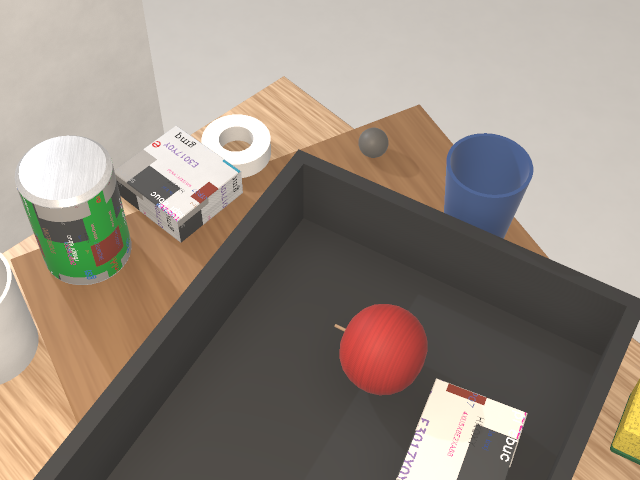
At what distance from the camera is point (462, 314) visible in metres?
0.76

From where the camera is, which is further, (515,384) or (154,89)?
(154,89)

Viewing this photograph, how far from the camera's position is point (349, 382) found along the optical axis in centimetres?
71.7

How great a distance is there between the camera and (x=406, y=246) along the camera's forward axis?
76.6 cm

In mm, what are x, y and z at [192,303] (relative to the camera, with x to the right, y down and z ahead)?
(-93, 46, 673)

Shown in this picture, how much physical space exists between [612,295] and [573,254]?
3.753ft

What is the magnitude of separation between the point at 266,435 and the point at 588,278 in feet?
0.88

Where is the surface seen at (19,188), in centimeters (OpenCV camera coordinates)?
(-22.7, -3.9, 69.4)

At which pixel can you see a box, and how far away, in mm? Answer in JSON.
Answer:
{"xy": [178, 183], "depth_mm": 800}

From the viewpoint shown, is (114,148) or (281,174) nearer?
(281,174)

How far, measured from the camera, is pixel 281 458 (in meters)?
0.68

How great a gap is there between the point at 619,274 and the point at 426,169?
3.397ft

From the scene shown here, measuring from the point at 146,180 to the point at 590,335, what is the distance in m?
0.39

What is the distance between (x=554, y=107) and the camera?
203.9 cm

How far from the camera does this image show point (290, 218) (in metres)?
0.79

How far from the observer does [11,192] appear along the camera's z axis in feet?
3.74

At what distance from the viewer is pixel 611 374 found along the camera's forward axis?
2.110 feet

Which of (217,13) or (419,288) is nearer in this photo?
(419,288)
